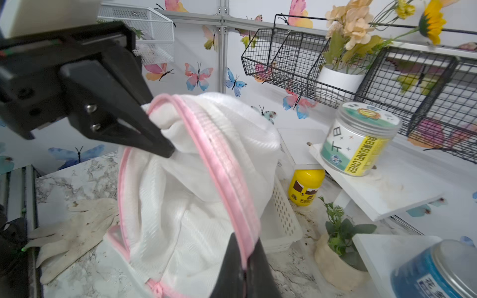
Q1. Compute the left/right, up/down and forward/back components of the move to the bag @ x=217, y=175, in the hand frame. Answer in centimetres. Return JSON. Use signs: + is right and up and forward.
A1. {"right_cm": -1.0, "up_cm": 4.4, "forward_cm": -0.1}

Q2. In the gripper's camera frame: up or down to point at the blue jar? Return JSON.
A2. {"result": "down"}

Q3. tcp to the blue jar along the approach axis, how far
Answer in centimetres. Return JSON.
A3. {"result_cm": 4.3}

Q4. In this wrist-cam shot, is the blue jar on the left or the right side of the fingers? Return JSON.
A4. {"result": "right"}

